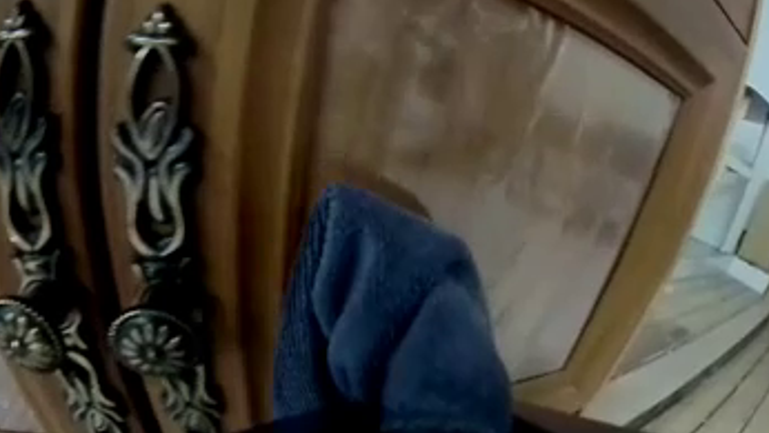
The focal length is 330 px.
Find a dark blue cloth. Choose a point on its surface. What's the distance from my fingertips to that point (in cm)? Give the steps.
Where the fingertips would meet: pixel (442, 394), depth ~ 11.0 cm
Dark blue cloth: pixel (383, 307), depth ~ 8.0 cm
Forward = object depth - fingertip depth = 8.0 - 11.0 = -3.0 cm
Right of the fingertips ~ -1.7 cm
Down from the fingertips ~ -3.7 cm
Distance = sqrt(forward**2 + right**2 + down**2) = sqrt((-3.0)**2 + (-1.7)**2 + (-3.7)**2) = 5.1 cm
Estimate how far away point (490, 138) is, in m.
0.107
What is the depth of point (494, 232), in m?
0.127
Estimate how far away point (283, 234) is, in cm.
9.0
